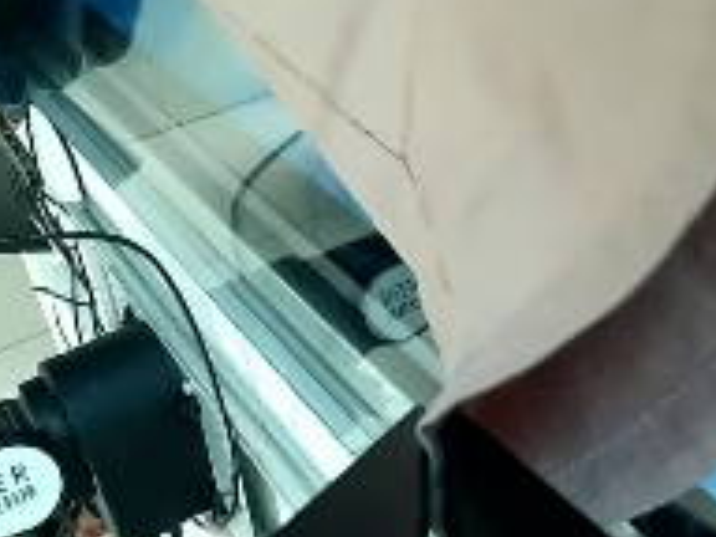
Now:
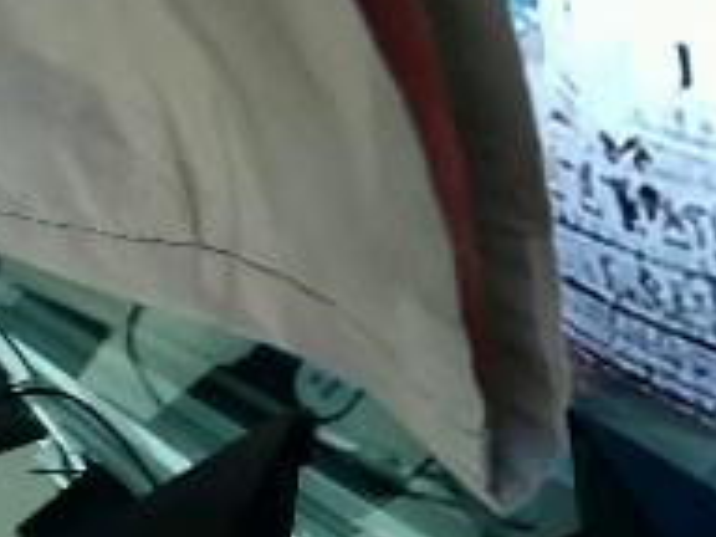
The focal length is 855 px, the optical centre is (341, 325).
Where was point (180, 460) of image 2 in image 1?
[294, 392]
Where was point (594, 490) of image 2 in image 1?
on the gripper
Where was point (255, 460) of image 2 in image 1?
on the gripper
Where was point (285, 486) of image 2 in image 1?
on the gripper
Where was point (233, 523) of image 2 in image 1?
on the gripper
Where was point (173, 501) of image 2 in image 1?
on the gripper
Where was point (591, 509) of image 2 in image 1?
on the gripper
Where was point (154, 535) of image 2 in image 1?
on the gripper
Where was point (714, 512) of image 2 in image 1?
on the gripper
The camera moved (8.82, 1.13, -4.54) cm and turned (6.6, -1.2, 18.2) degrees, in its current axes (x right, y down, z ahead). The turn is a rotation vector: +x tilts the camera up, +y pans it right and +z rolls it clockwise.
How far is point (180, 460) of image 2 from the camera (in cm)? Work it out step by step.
In image 1: (294, 392)
Lens distortion: small
Corrected for the turn = (294, 392) rotated by (-6.6, 1.2, -18.2) degrees = (350, 499)
Shift in x = 350 − 180 = 170 px
Pixels from centre = 350 − 341 = 9 px
Depth = (focal length × move right − pixels from centre × move ahead) ÷ shift = (855 × 8.82 − 9 × (-4.54)) ÷ 170 = (7541.1 − (-40.86)) ÷ 170 = 7581.96 ÷ 170 = 44.6 cm
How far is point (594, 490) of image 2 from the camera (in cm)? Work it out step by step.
In image 1: it moves with the camera, so can't triangulate
Estimated depth ≈ 14.5 cm
